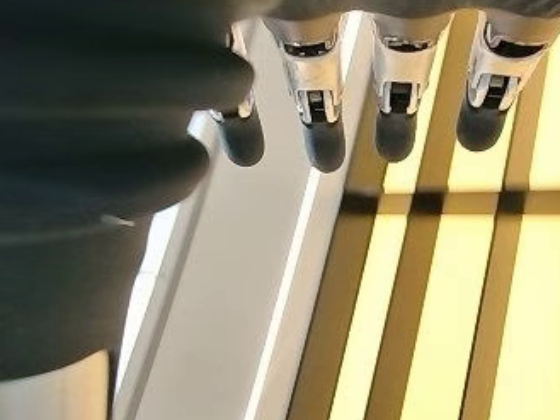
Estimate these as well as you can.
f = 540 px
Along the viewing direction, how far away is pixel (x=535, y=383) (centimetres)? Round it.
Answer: Roughly 74 centimetres
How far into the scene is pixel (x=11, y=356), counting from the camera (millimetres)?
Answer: Roughly 84 millimetres
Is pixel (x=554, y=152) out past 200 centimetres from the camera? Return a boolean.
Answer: False
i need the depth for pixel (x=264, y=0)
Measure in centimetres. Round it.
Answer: Roughly 7 centimetres
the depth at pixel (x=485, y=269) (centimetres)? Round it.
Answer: Roughly 86 centimetres
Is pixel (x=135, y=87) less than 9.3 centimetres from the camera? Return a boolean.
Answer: True
